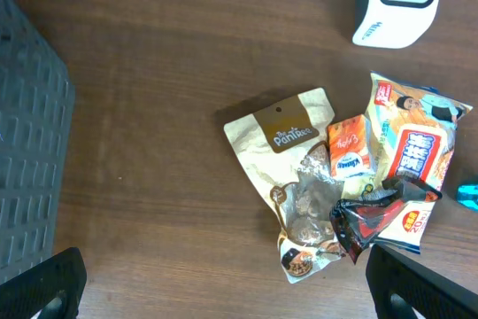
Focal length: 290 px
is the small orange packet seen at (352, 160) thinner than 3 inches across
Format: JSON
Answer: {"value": true}
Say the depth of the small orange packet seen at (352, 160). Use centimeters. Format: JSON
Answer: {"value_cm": 35.1}
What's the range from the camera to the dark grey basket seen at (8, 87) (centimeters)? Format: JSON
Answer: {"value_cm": 25.1}
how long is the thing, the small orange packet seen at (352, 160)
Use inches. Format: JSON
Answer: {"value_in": 2.9}
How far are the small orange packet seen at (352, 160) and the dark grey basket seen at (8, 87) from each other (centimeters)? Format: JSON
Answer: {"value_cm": 36.7}
